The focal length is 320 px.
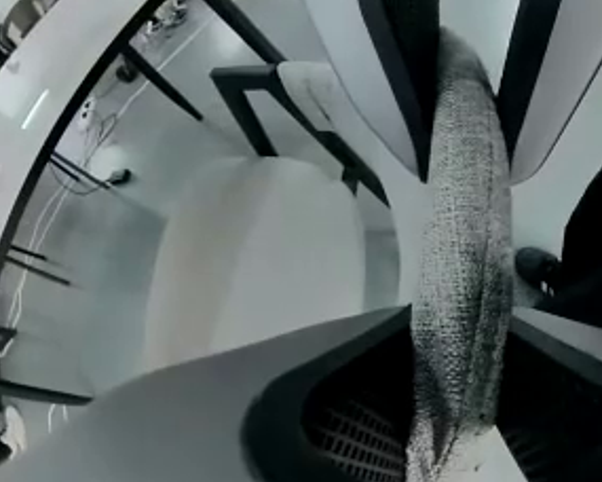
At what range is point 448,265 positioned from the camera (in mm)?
72

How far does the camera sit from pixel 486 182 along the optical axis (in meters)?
0.07

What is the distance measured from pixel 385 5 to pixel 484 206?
2.97 inches

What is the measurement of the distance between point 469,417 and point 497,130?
82mm

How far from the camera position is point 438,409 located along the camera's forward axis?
0.217ft

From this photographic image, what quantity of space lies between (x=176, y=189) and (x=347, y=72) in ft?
4.94

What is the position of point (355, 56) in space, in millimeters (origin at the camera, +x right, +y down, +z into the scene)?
(15, -63, 100)

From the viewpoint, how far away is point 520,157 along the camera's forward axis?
0.306 ft

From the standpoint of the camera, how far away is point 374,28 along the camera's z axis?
0.09m

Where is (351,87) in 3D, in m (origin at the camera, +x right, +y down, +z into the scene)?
(0.015, -0.055, 0.108)

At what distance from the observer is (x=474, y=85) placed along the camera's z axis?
87 mm

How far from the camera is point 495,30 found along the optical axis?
3.200 ft

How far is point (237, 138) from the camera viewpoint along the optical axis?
4.622 ft

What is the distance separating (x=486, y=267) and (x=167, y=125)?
1.83m

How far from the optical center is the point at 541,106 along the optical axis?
78mm

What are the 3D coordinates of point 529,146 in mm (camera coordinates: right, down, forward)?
(78, -31, 89)

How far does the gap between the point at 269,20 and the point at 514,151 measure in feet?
6.22
